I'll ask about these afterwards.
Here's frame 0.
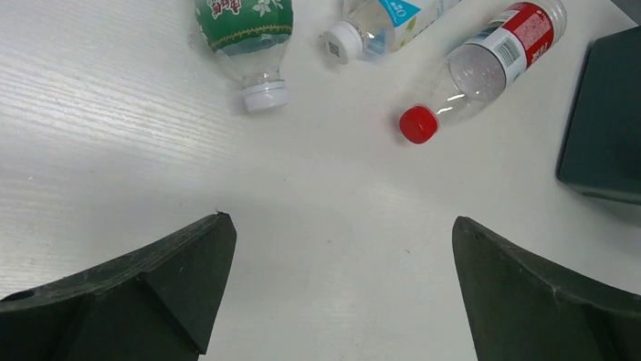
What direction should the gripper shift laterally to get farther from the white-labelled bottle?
left

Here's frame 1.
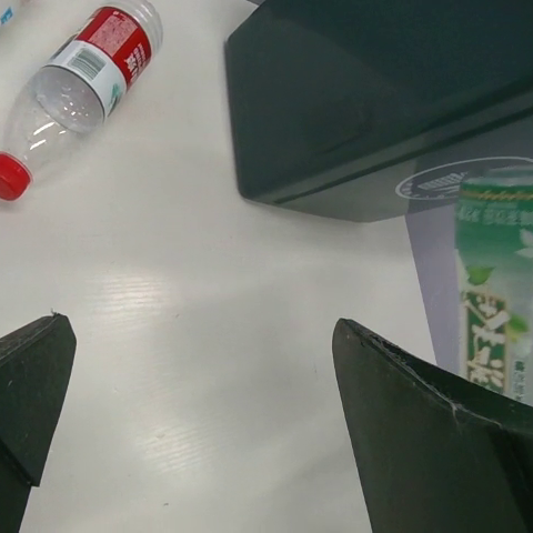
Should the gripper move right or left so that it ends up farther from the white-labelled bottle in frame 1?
right

